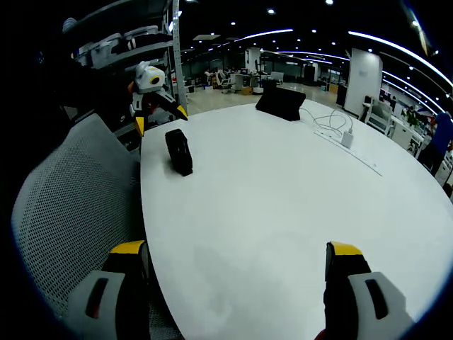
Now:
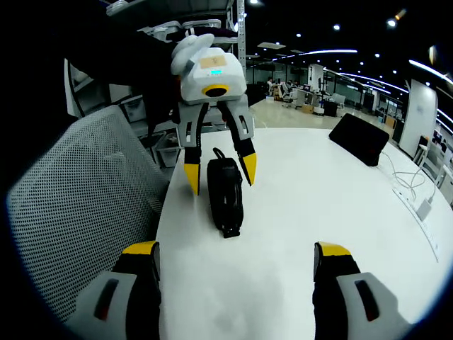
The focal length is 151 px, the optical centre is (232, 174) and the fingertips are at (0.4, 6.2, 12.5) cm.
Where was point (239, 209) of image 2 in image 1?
[188, 155]
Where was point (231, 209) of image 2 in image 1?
[183, 154]
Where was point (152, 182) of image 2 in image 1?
[130, 170]
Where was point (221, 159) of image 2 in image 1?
[172, 130]
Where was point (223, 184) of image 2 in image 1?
[175, 141]
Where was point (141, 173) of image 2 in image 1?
[122, 166]
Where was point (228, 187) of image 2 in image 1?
[179, 143]
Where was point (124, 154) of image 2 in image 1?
[107, 151]
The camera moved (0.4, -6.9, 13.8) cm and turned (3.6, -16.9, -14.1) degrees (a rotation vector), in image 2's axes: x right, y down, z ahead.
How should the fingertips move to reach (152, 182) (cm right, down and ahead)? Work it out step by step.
Match in image 1: (130, 170)
Lens distortion: too large to triangulate
Estimated depth: about 27.8 cm
Right of the camera: about -16.4 cm
Down from the camera: about 1.7 cm
From the fingertips = (right, down, depth) - fingertips = (-16.4, 1.7, 27.8) - (0.4, 6.2, 12.5) = (-16.8, -4.5, 15.3) cm
Between the fingers? no
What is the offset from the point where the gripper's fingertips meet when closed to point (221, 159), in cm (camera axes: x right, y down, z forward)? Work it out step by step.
Match in image 1: (172, 130)
Lens distortion: too large to triangulate
Estimated depth: about 21.5 cm
Right of the camera = (x - centre x) * depth / focal length = (221 - 232) * 21.5 / 151 = -1.6 cm
Down from the camera = (y - centre y) * depth / focal length = (159 - 174) * 21.5 / 151 = -2.1 cm
From the fingertips = (right, down, depth) - fingertips = (-1.6, -2.1, 21.5) - (0.4, 6.2, 12.5) = (-2.0, -8.3, 9.0) cm
Between the fingers? no
